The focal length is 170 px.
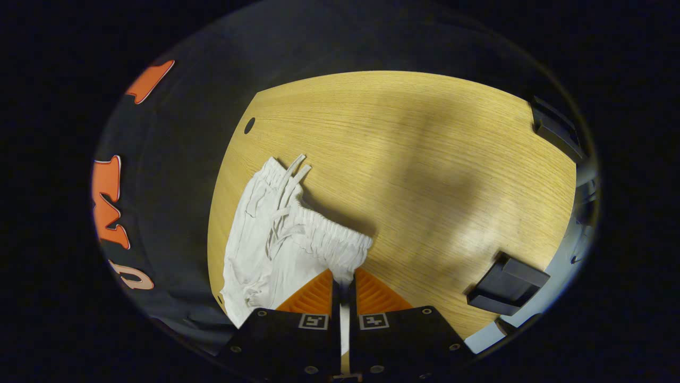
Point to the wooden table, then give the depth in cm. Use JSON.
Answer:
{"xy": [425, 175], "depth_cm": 13.6}

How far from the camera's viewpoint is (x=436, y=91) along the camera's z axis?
0.433 ft

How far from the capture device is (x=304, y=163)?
0.224 m

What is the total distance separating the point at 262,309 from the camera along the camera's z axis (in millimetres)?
64

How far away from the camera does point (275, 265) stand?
19.9 cm

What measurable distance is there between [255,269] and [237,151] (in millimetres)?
336

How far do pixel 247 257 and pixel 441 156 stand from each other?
0.346 m

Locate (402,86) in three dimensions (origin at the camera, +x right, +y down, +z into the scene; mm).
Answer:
(75, -150, 157)

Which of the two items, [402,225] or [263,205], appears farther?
[263,205]

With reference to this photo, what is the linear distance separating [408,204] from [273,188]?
0.188 meters

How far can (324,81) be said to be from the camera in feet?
0.779

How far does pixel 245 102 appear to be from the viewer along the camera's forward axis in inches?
16.98

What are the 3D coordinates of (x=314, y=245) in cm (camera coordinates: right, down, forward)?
(-2.7, 5.6, 16.1)

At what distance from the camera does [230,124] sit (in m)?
0.433

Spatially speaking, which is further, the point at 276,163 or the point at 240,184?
the point at 240,184

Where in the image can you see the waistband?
[334, 247]

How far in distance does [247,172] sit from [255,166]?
0.115ft

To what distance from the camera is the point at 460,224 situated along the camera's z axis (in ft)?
0.369

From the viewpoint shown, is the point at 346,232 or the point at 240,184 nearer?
the point at 346,232
